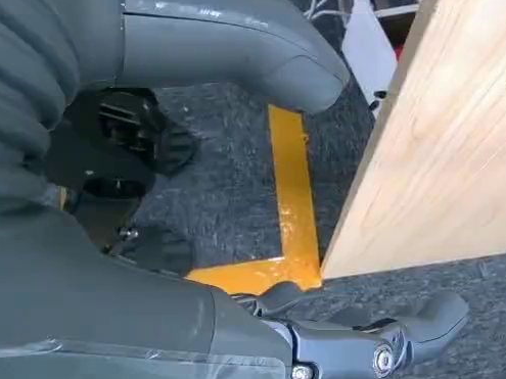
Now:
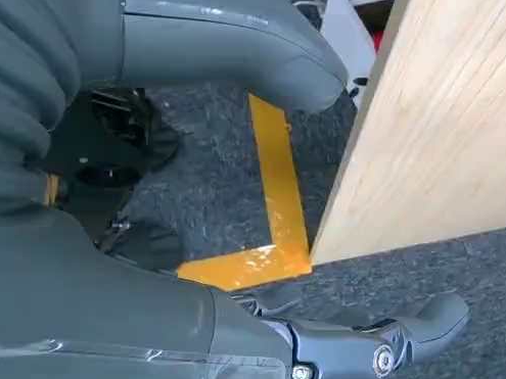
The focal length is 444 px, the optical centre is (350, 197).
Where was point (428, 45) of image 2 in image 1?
[446, 74]
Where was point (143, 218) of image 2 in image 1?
[155, 222]
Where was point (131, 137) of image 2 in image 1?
[140, 149]
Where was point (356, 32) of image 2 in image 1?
[378, 44]
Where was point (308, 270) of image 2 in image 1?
[317, 284]
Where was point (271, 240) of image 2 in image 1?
[282, 251]
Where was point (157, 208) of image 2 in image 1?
[170, 213]
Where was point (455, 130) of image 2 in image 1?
[473, 157]
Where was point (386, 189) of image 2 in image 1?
[399, 211]
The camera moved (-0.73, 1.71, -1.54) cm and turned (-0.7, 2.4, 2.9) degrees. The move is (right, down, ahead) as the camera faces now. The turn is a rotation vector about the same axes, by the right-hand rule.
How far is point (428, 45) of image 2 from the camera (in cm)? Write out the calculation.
Match in image 1: (446, 74)
Lens distortion: small
Corrected for the turn = (446, 74) rotated by (0.7, -2.4, -2.9) degrees = (421, 65)
Disparity in y = 65 − 45 = 20 px
Pixels from centre = 65 − 197 = -132 px
Depth = (focal length × move down − pixels from centre × move ahead) ÷ disparity = (444 × 1.71 − (-132) × (-1.54)) ÷ 20 = (759.24 − 203.28) ÷ 20 = 555.96 ÷ 20 = 27.8 cm
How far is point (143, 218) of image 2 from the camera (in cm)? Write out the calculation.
Match in image 1: (155, 222)
Lens distortion: small
Corrected for the turn = (155, 222) rotated by (0.7, -2.4, -2.9) degrees = (134, 227)
Disparity in x = 134 − 143 = -9 px, too small to triangulate
Depth by eye ≈ 78.5 cm
